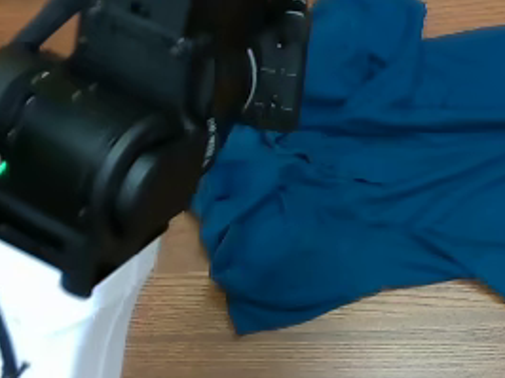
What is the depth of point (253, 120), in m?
0.479
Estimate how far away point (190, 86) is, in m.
0.345
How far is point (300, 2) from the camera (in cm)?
47.2
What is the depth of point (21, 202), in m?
0.316
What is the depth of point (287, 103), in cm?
47.2
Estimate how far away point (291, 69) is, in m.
0.463
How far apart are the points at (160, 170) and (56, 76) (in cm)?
5.0
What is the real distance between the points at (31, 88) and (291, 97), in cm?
18.5
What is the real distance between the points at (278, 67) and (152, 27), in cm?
13.6
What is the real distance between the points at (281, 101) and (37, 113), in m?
0.188
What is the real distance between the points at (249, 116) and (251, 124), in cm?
0.4
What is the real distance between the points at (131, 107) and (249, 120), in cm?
17.2
